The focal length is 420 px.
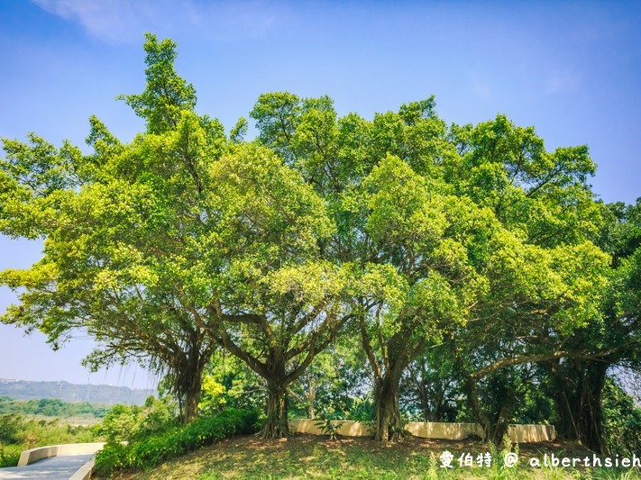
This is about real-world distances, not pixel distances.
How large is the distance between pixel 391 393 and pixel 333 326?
3.00 meters

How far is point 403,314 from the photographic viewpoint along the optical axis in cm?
965

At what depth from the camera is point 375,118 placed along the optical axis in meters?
11.5

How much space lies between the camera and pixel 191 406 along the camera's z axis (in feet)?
51.1

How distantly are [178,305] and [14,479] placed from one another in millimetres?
5602

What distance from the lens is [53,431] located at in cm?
2125

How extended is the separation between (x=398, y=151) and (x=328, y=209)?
8.76 ft

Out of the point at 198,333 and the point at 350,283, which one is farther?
the point at 198,333

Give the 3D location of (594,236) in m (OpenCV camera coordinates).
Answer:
(8.54, -0.11, 12.92)

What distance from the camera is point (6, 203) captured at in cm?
1023

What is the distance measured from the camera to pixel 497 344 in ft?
50.3

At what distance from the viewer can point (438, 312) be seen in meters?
9.87

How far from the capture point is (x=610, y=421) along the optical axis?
57.3 ft

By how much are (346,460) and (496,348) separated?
8.11 meters

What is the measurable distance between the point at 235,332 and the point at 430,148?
9187 mm

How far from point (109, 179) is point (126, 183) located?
0.72 m

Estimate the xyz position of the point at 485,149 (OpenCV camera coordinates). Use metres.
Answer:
(4.59, -2.51, 11.66)

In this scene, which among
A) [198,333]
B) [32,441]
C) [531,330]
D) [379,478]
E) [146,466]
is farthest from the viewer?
[32,441]

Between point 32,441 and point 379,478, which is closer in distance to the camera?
point 379,478

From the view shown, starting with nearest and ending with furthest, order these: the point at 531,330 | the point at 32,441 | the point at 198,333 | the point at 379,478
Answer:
the point at 379,478 → the point at 531,330 → the point at 198,333 → the point at 32,441

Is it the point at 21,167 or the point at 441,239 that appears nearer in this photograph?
the point at 441,239

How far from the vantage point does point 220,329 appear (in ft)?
37.6

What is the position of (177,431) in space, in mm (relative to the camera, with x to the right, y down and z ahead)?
(-3926, 5269, 11820)
